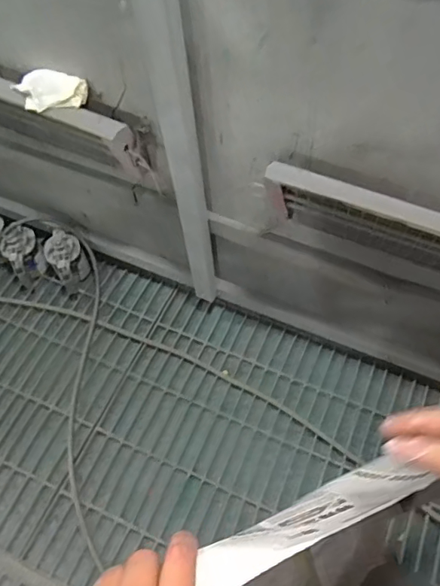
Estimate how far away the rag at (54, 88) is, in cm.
96.8
